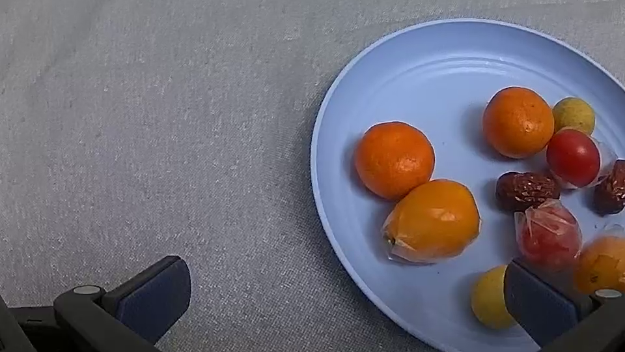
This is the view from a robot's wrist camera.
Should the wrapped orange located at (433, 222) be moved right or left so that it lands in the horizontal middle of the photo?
left

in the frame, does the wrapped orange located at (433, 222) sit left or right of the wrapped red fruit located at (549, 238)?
left

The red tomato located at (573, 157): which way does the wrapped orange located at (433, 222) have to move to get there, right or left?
right

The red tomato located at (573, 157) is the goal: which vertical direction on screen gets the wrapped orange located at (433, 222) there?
up

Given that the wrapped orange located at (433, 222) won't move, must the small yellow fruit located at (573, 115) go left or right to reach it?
left

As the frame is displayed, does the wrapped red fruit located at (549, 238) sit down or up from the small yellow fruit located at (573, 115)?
down

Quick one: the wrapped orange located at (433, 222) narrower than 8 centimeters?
Yes

